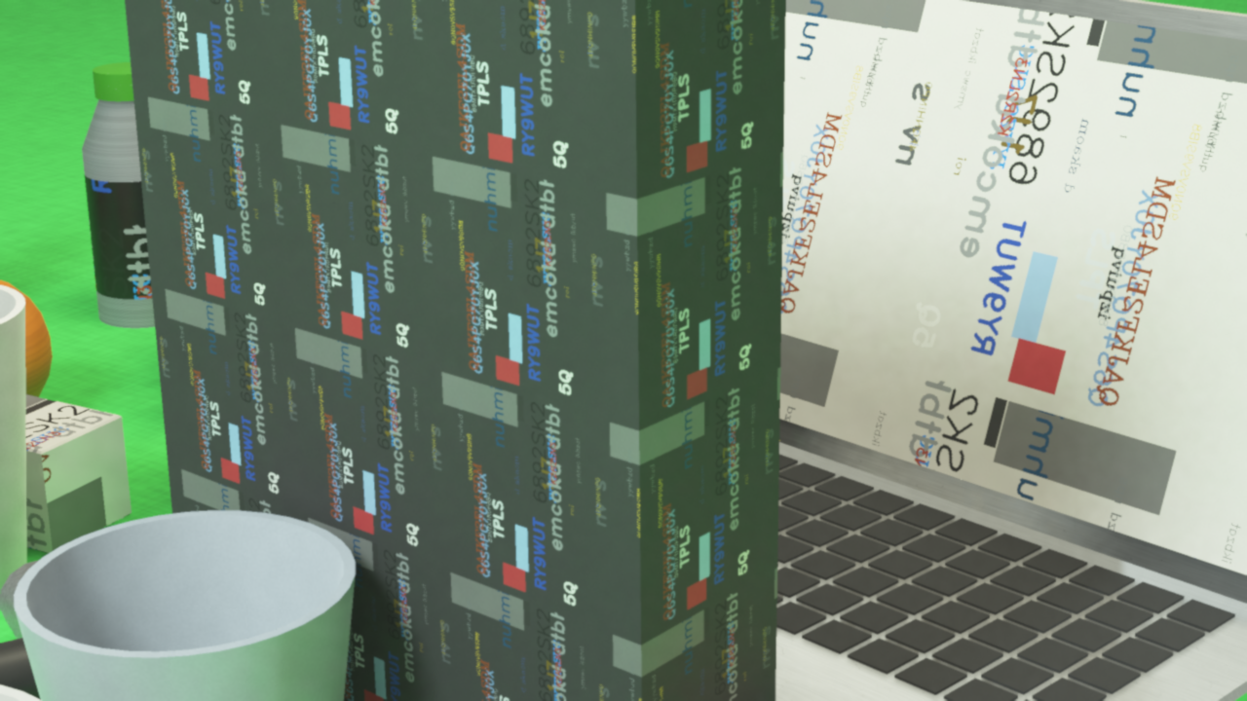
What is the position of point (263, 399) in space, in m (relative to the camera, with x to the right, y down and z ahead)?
(-0.099, 0.014, 0.559)

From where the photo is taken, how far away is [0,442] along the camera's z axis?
0.691 m

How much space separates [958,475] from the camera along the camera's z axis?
2.496ft

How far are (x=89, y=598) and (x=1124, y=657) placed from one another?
12.53 inches

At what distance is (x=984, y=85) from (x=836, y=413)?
0.139 meters

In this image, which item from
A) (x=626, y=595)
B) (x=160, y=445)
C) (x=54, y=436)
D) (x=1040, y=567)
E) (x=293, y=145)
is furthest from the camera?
(x=160, y=445)

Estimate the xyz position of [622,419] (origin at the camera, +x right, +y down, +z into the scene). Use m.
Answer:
(0.000, 0.016, 0.471)

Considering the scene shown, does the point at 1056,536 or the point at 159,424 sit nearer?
the point at 1056,536

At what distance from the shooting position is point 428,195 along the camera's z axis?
49.4 centimetres

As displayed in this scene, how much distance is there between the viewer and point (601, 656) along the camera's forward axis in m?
0.497

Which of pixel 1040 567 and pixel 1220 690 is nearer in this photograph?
pixel 1220 690

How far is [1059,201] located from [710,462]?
296 mm

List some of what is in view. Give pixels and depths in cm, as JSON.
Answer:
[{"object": "laptop", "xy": [1013, 352], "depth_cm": 74.9}]

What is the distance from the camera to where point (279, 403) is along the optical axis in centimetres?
55.5

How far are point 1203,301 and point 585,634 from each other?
30.3 cm

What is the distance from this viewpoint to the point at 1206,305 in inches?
27.53

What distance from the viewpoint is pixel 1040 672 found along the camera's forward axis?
2.082ft

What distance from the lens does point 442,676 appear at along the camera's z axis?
1.770 feet
